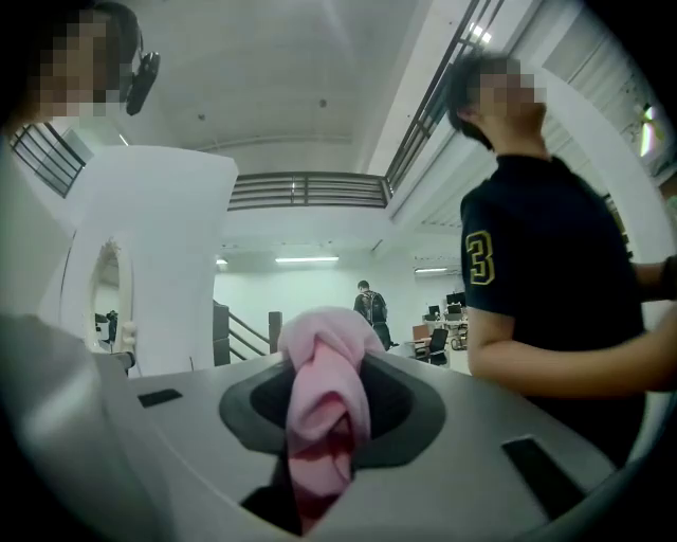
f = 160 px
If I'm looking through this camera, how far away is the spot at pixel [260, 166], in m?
4.675 meters
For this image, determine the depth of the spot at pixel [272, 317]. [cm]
185.6 centimeters
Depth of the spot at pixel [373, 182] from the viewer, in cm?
288.4 centimeters
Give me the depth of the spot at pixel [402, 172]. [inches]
93.0 inches
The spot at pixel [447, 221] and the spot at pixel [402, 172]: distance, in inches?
49.6 inches
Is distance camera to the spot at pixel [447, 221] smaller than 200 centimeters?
no
